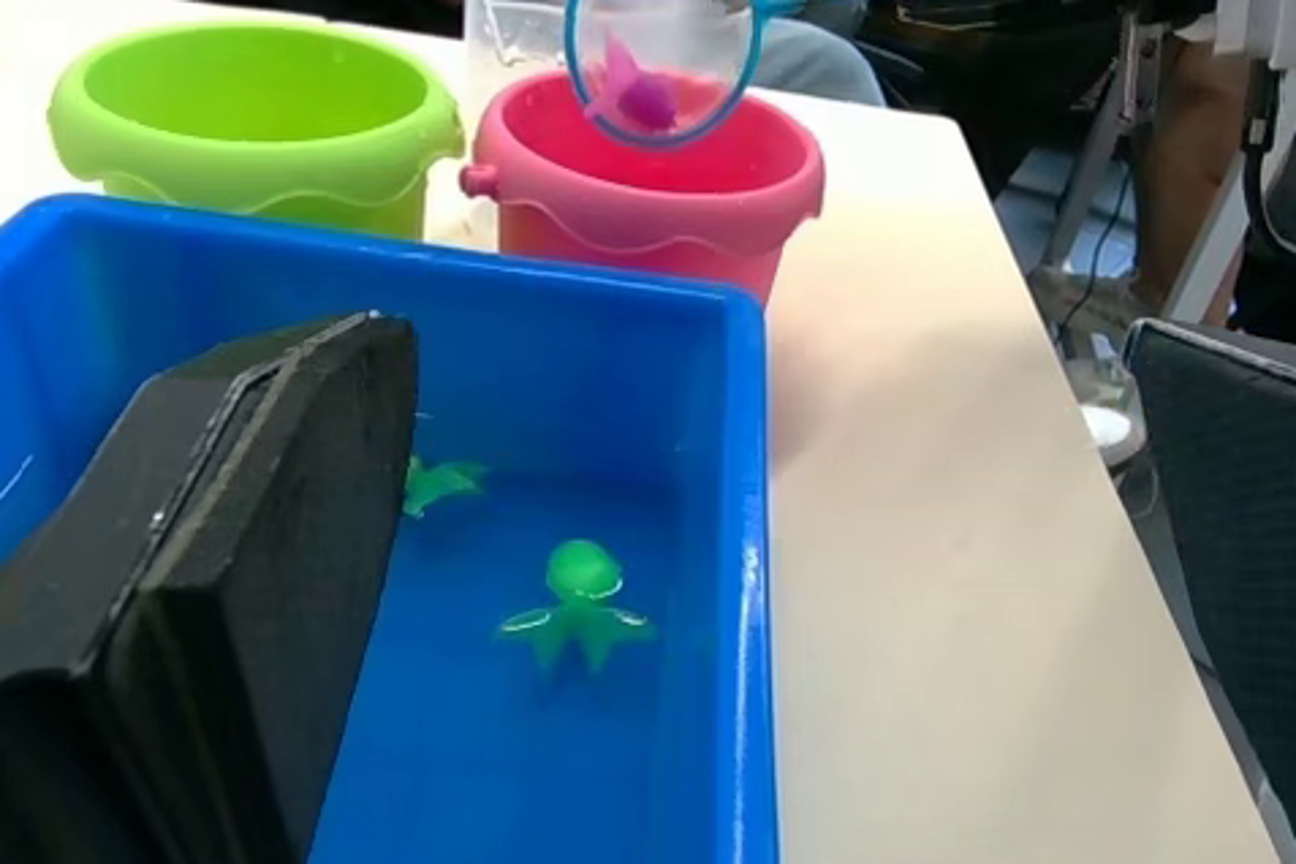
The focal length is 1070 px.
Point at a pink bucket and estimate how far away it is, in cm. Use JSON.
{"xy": [707, 210], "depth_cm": 32.0}
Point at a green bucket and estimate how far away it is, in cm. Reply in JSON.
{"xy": [207, 101], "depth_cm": 37.5}
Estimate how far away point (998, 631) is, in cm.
33.0
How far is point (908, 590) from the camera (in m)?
0.337
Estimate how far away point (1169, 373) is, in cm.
9.4
